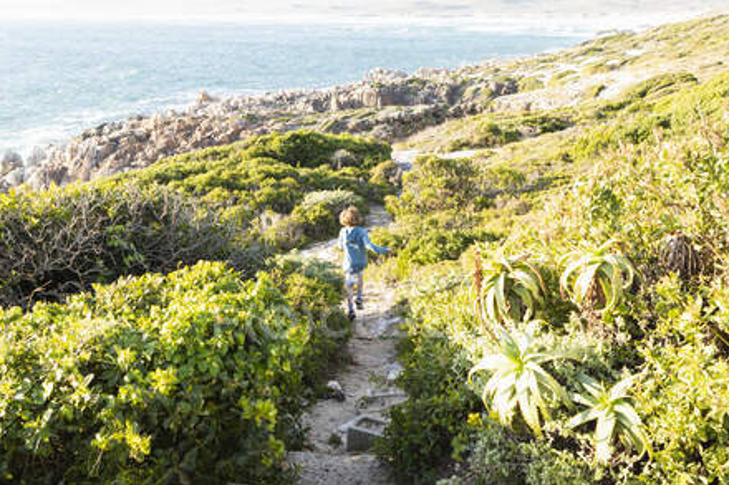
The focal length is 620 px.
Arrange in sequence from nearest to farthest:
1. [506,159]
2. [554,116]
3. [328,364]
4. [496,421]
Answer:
[496,421]
[328,364]
[506,159]
[554,116]

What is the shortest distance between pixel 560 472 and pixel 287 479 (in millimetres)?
2095

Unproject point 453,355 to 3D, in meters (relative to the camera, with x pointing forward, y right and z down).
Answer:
(5.12, 0.72, 0.91)

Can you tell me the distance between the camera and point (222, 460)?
424 cm

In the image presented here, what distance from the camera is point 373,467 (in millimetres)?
5433

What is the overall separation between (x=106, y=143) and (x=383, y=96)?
19.7 m

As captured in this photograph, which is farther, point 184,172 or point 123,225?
point 184,172

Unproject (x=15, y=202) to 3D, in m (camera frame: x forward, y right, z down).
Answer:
(6.99, -3.97, -0.45)

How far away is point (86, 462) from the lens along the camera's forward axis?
11.6 feet

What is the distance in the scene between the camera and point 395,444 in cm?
499

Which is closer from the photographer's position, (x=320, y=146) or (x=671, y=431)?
(x=671, y=431)

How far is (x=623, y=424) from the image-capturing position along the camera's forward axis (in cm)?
362

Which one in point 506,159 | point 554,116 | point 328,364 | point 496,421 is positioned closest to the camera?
point 496,421

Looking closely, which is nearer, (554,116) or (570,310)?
(570,310)

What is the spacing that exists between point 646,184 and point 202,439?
3.98m

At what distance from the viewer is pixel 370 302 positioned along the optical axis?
10254mm

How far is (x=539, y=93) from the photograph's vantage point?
40.7 metres

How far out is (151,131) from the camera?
34.4 meters

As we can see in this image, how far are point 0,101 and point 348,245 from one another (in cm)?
5986

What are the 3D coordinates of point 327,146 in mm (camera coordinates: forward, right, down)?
(23119, -1397, -3590)

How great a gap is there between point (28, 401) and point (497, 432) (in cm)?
284

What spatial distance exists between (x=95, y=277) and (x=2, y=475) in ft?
12.1

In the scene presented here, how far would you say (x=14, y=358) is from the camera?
375 cm
